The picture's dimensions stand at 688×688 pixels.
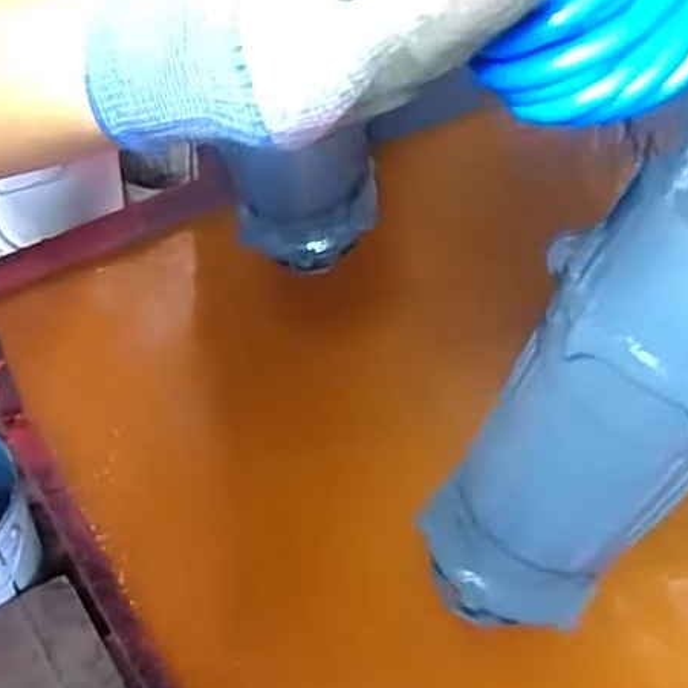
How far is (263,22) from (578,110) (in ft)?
0.34

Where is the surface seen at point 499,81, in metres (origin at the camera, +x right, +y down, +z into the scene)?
(0.047, -0.081, 0.296)

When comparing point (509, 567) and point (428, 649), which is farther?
point (428, 649)

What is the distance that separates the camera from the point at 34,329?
58.47 inches

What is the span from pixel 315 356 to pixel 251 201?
671 millimetres

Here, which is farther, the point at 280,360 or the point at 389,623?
the point at 280,360

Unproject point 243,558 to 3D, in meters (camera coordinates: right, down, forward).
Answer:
(-0.167, 0.358, 1.409)

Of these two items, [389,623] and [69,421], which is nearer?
[389,623]

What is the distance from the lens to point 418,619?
1.32 metres

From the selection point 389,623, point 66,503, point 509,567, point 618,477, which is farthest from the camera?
point 389,623

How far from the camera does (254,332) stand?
5.162 feet

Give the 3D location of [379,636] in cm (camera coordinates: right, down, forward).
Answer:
(5.5, 45.2, 131.5)

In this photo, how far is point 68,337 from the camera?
4.924 feet

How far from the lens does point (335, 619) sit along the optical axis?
1.34 m

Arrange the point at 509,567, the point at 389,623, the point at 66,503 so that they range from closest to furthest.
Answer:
the point at 509,567 < the point at 66,503 < the point at 389,623

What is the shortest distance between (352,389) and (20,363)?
583 mm

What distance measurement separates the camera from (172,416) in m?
1.52

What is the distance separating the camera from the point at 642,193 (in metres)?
0.52

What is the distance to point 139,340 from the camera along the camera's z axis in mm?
1541

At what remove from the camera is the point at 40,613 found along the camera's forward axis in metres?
1.50

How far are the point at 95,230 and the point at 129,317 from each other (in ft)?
0.54

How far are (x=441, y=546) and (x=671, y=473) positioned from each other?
19.8 cm

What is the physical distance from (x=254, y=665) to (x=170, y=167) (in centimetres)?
100.5
